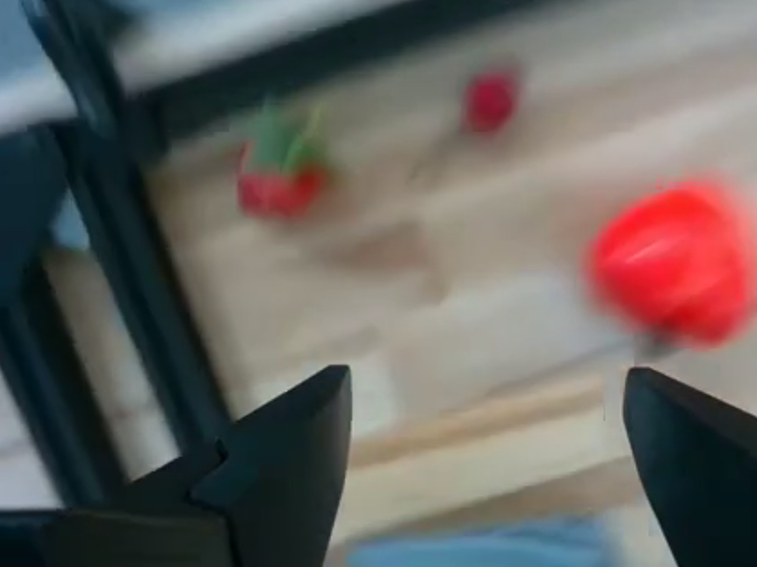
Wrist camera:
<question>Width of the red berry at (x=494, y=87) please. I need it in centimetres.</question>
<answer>2.2</answer>
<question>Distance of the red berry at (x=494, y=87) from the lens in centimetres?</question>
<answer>22.8</answer>
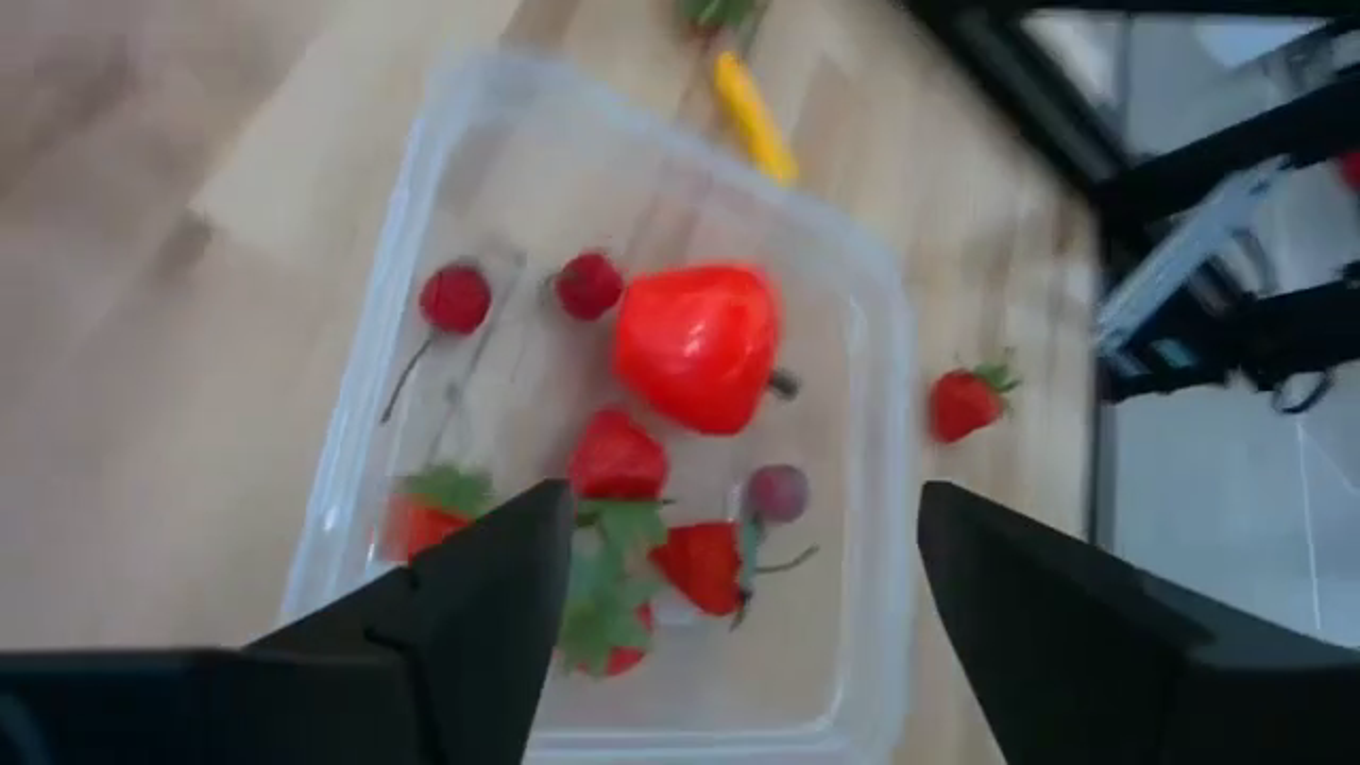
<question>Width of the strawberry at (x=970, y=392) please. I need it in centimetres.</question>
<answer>4.3</answer>
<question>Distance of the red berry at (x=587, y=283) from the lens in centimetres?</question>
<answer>22.8</answer>
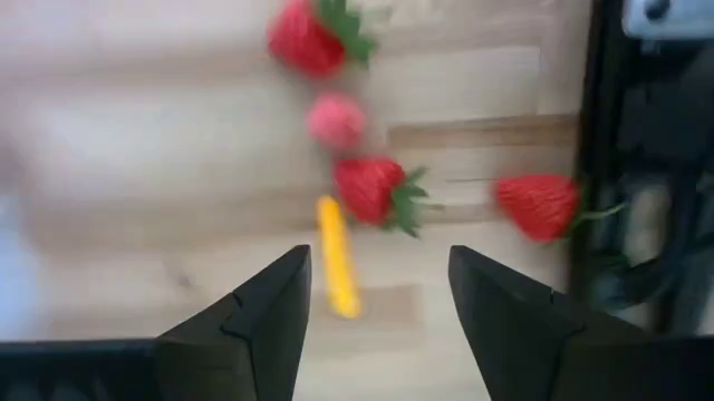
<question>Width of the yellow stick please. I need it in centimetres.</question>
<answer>1.5</answer>
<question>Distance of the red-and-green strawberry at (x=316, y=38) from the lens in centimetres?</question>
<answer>14.1</answer>
